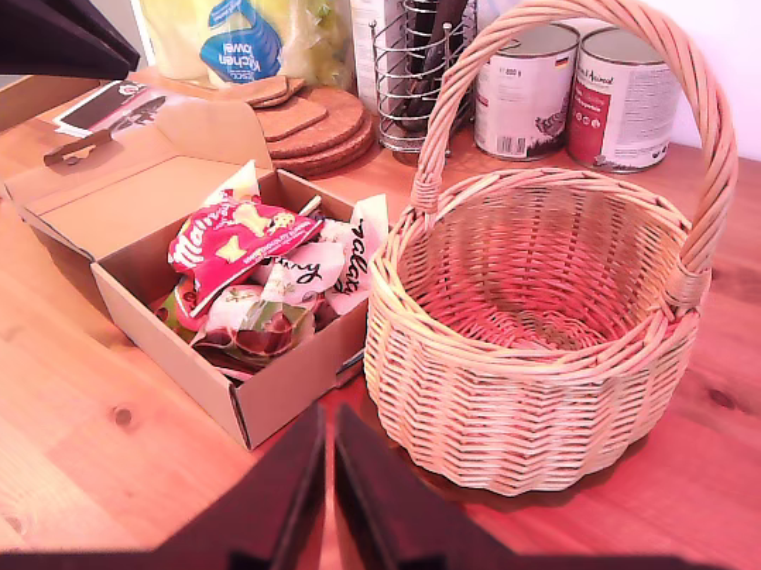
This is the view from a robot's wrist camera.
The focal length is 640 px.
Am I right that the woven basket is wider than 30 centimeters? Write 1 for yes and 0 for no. 0
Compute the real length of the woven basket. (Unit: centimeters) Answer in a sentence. Measured along its longest side, the woven basket is about 26.5 centimeters.
